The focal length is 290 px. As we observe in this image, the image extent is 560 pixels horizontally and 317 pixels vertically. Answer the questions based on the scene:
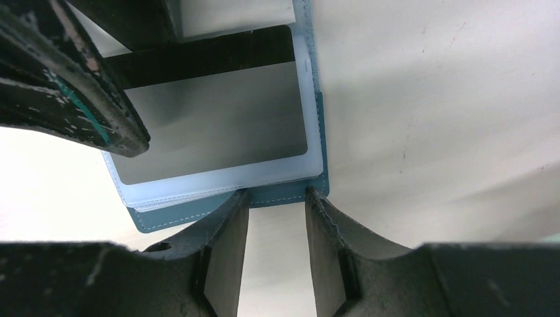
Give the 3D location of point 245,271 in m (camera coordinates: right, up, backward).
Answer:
(-0.021, -0.069, -0.177)

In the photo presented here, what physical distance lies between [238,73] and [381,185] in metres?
0.10

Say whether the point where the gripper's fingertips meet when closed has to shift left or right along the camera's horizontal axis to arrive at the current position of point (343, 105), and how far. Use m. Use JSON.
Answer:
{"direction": "right", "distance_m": 0.033}

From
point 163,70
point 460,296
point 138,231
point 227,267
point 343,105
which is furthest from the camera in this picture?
point 138,231

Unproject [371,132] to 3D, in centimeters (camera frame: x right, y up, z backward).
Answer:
(4.7, 1.4, -14.4)

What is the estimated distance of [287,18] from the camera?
122mm

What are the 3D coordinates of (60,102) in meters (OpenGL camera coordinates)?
(-0.056, 0.015, -0.072)

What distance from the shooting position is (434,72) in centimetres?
13.4

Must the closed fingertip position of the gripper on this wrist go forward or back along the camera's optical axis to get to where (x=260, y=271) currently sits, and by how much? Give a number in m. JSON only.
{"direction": "forward", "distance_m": 0.028}

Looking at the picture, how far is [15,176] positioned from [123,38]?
10.0cm

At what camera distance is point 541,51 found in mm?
132

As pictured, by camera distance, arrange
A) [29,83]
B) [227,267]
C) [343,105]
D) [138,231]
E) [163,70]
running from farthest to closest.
1. [138,231]
2. [343,105]
3. [163,70]
4. [227,267]
5. [29,83]

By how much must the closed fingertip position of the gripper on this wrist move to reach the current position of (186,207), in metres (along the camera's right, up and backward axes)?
(-0.047, -0.009, -0.003)

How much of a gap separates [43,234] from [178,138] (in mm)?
108

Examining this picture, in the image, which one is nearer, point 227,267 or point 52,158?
point 227,267

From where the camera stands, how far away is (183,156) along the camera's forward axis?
132mm

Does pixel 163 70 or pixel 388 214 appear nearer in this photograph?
pixel 163 70

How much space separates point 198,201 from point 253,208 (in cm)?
3.0

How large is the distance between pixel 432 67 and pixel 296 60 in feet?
0.22

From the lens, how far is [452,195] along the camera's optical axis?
0.16 m

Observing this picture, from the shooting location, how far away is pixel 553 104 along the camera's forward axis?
0.465 ft

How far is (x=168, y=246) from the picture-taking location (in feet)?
0.24

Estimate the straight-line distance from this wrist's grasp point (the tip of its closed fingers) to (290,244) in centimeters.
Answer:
4.1

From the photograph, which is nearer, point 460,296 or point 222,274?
point 460,296

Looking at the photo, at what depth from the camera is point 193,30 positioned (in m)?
0.12

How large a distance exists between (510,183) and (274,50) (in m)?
0.15

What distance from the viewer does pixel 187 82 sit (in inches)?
4.69
